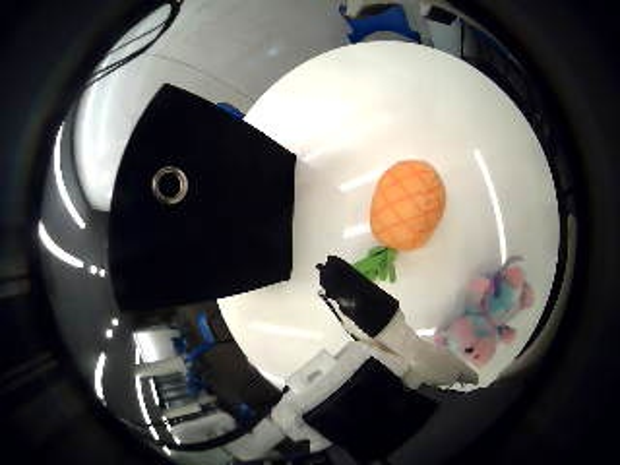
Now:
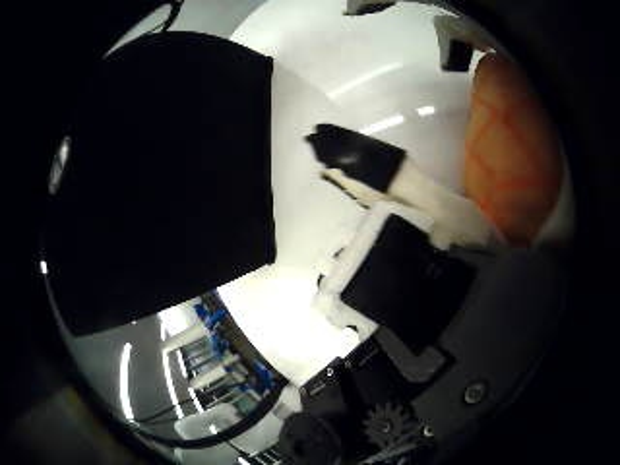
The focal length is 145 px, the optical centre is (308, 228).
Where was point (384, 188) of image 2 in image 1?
moved
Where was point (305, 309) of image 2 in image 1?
[308, 307]
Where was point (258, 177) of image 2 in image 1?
[287, 229]
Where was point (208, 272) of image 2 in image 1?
[260, 276]
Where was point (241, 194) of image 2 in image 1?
[279, 238]
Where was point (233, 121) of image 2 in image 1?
[278, 199]
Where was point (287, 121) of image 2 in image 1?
[304, 201]
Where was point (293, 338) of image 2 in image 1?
[297, 336]
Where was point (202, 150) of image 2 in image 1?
[266, 214]
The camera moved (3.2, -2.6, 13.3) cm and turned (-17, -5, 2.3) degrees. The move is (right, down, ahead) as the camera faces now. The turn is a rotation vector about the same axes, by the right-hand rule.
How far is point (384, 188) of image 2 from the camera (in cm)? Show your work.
Match in image 1: it moved, so can't triangulate
Depth by eye ≈ 7.9 cm
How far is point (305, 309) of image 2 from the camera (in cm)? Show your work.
Match in image 1: (308, 307)
Lens distortion: too large to triangulate
Depth by eye ≈ 16.0 cm
